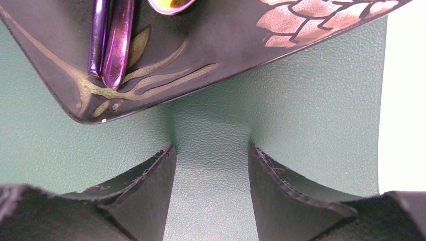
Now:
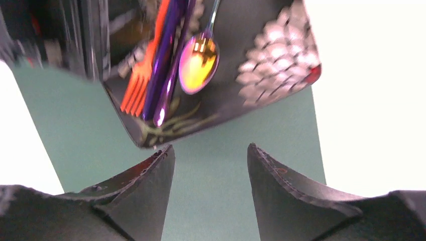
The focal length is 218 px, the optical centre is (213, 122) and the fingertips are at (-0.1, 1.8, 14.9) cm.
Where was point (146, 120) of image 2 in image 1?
[89, 74]
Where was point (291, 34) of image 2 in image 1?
out of view
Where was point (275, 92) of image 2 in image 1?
[332, 19]
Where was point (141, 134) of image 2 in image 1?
[79, 97]
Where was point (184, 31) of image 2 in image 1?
out of view
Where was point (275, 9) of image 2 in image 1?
out of view
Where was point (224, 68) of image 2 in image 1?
out of view
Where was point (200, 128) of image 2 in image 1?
[185, 87]
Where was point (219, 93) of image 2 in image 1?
[222, 22]
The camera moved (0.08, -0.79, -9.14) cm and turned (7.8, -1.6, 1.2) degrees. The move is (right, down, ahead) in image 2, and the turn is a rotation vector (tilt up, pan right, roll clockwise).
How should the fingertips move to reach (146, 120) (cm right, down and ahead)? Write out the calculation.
Match in image 1: (89, 74)
Lens distortion: small
Without the rotation = (89, 74) rotated by (-7.8, 1.6, -1.2) degrees = (99, 107)
Parallax in x = 99 - 146 = -47 px
Pixels from centre = 99 - 213 = -114 px
Depth = (focal length * move right - pixels from centre * move ahead) / parallax = (218 * 0.08 - (-114) * (-9.14)) / (-47) = (17.44 - 1041.96) / (-47) = -1024.52 / (-47) = 21.8 cm
Right of the camera = (x - centre x) * depth / focal length = (146 - 213) * 21.8 / 218 = -6.7 cm
Down from the camera = (y - centre y) * depth / focal length = (120 - 122) * 21.8 / 218 = -0.2 cm
From the fingertips = (right, down, depth) - fingertips = (-6.7, -0.2, 21.8) - (-0.1, 1.8, 14.9) = (-6.6, -2.0, 6.9) cm
Is that point where the fingertips would close? no
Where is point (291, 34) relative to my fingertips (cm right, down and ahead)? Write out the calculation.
Match in image 1: out of view, so can't triangulate
Depth by eye ≈ 19.1 cm
Right of the camera = (x - centre x) * depth / focal length = (291 - 213) * 19.1 / 218 = 6.8 cm
Down from the camera = (y - centre y) * depth / focal length = (34 - 122) * 19.1 / 218 = -7.7 cm
From the fingertips = (right, down, depth) - fingertips = (6.8, -7.7, 19.1) - (-0.1, 1.8, 14.9) = (6.9, -9.5, 4.2) cm
Is that point where the fingertips would close? no
